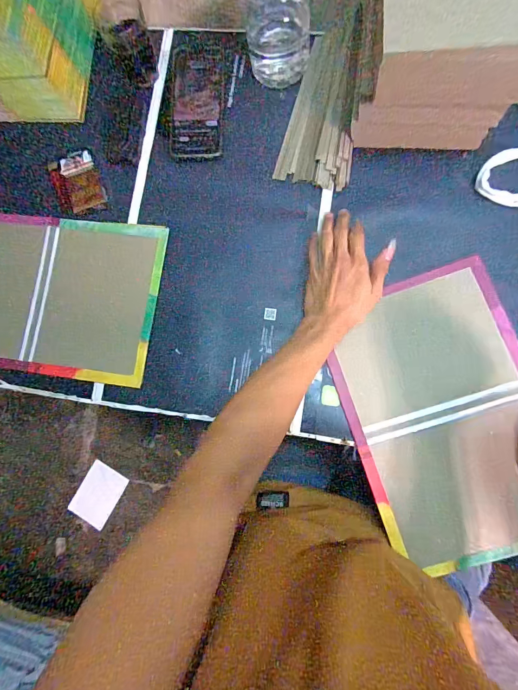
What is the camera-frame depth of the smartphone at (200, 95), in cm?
51.8
